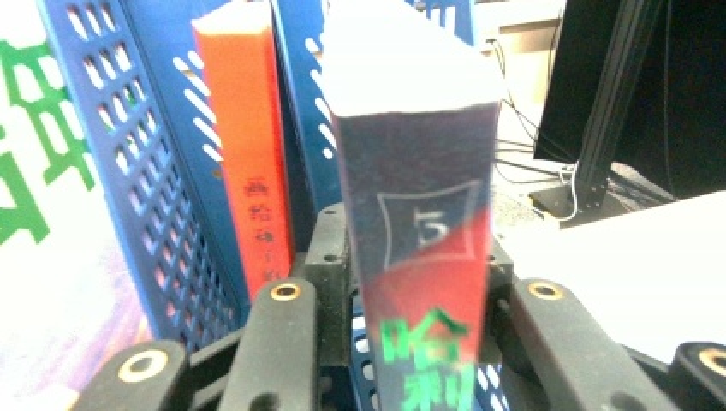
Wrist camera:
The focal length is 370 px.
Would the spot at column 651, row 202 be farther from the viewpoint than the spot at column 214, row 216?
yes

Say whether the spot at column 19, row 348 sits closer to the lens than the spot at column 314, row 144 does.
yes

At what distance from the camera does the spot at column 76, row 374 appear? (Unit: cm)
11.6

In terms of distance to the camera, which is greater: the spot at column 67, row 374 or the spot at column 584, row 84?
spot at column 584, row 84

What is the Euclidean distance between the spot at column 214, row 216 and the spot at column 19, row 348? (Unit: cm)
18.8

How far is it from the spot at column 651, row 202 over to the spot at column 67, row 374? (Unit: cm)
169.3

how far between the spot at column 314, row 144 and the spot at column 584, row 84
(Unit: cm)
134.7

